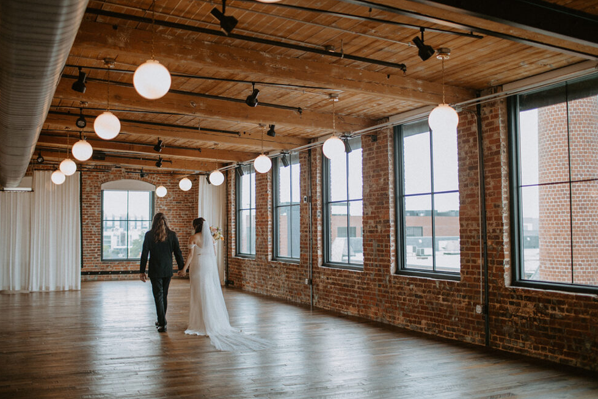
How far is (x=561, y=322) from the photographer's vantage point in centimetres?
564

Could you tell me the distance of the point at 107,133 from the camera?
17.8 feet

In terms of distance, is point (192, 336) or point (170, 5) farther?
point (192, 336)

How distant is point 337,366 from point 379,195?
3641mm

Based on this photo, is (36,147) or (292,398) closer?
(292,398)

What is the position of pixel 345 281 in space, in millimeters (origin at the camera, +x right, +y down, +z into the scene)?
(840, 1481, 9129)

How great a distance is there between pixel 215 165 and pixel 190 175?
2381mm

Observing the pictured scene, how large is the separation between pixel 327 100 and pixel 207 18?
320 cm

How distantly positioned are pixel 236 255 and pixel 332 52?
9257mm

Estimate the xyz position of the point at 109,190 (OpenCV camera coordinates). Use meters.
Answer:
(-5.91, -0.27, 15.79)

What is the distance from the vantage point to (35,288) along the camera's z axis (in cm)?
1292

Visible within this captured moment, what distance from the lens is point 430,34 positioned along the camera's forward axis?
4927 millimetres

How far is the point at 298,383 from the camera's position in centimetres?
485

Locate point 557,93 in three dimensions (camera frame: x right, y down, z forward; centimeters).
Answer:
(305, -125, 597)

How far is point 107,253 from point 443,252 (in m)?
11.6

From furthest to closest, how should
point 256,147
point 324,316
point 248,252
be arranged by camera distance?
point 248,252
point 256,147
point 324,316

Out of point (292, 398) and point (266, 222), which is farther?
point (266, 222)

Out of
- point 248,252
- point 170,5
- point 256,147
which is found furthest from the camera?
point 248,252

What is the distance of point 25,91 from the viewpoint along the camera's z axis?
167 inches

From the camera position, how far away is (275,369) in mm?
5339

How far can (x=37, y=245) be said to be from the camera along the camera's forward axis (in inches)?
517

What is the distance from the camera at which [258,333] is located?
24.0 feet

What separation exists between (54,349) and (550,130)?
6.63 m
